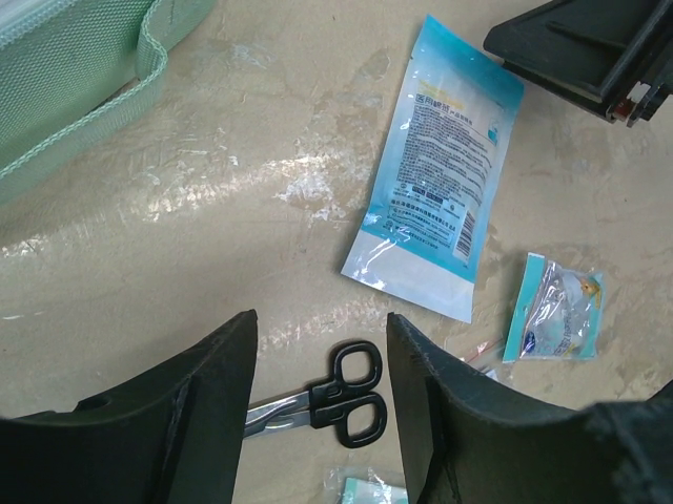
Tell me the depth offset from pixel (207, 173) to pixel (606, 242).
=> ~14.1 centimeters
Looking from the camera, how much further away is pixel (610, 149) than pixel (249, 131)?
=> ~13.5 centimeters
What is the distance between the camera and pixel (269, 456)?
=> ~21.8 centimeters
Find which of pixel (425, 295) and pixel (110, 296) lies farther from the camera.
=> pixel (425, 295)
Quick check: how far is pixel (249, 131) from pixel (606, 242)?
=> ~30.8 centimeters
